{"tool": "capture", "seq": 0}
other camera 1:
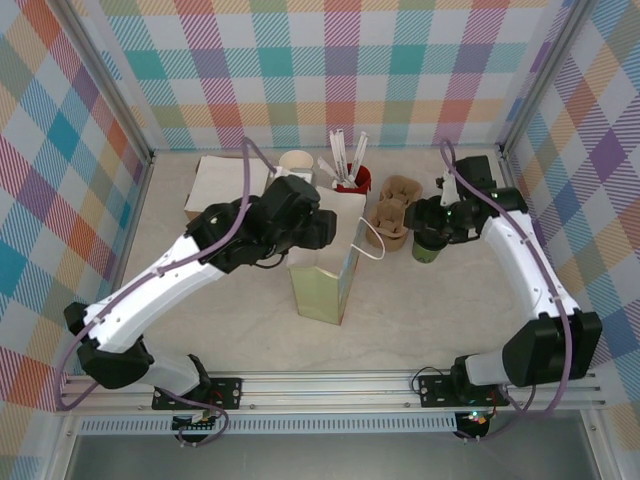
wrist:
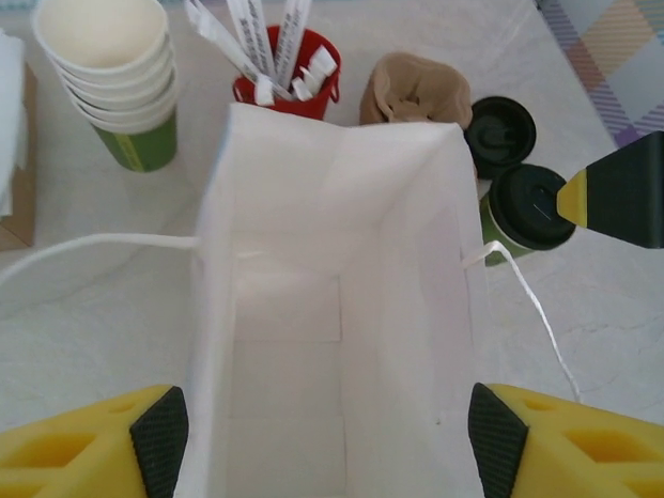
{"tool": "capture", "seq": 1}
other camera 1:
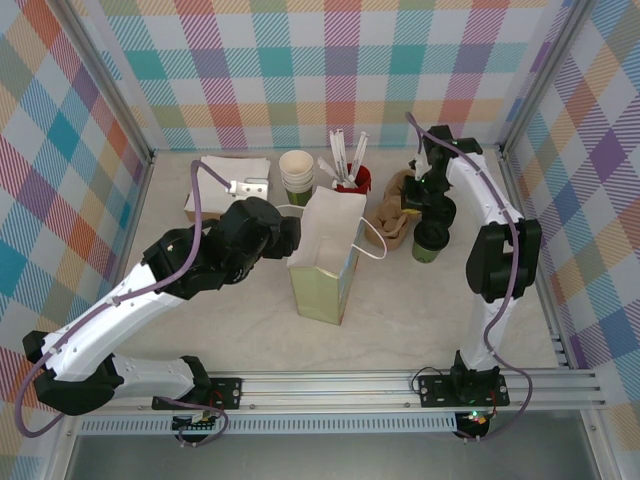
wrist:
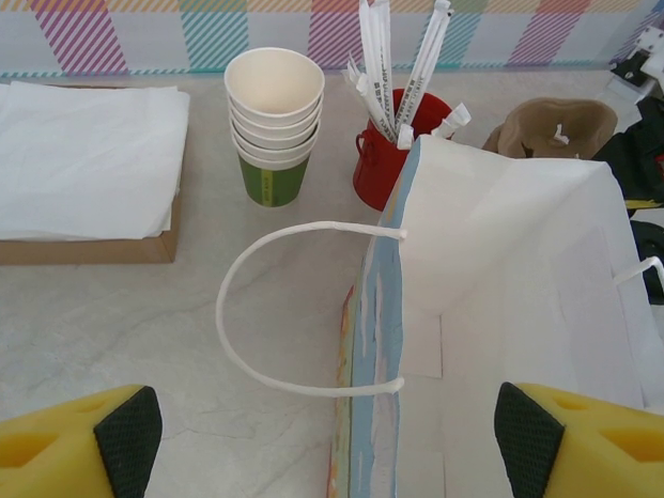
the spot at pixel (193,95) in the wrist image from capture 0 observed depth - 19 inches
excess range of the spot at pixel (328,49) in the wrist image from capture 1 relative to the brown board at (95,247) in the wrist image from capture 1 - 9 inches
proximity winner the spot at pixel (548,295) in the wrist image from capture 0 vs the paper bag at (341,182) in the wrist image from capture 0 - The paper bag at (341,182) in the wrist image from capture 0
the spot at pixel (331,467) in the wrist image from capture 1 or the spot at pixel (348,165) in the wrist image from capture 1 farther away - The spot at pixel (348,165) in the wrist image from capture 1
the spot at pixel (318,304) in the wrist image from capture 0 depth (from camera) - 17 inches
